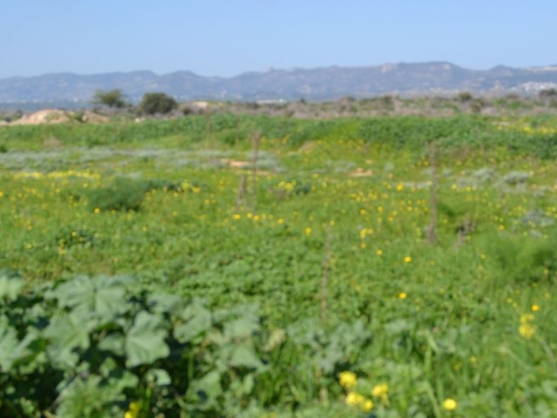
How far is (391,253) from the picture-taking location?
313 inches

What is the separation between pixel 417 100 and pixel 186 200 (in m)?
34.8

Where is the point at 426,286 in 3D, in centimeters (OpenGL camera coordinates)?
(151, -79, -675)

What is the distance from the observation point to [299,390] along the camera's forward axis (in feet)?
10.4

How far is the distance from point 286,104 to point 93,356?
1728 inches

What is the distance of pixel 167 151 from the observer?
861 inches

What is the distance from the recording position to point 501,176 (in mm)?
15102

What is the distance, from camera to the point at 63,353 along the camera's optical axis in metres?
2.73

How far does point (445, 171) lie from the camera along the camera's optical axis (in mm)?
16375

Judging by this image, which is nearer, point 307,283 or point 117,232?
point 307,283

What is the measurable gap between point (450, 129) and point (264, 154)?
5.66 metres

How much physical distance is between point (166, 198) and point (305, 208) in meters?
2.55

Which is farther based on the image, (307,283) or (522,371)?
(307,283)

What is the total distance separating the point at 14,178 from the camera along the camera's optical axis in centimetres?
1460

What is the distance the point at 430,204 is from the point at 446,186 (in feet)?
9.36

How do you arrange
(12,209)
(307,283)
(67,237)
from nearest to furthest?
(307,283) → (67,237) → (12,209)

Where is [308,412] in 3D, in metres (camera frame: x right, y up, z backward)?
(0.12, -0.84, -2.76)

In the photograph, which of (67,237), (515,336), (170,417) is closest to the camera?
(170,417)

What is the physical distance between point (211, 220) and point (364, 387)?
24.1 feet

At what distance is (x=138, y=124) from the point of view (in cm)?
2784

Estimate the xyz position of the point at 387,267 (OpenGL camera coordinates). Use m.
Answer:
(1.21, -0.65, -7.38)

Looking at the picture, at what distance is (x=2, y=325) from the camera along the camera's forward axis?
3.01m
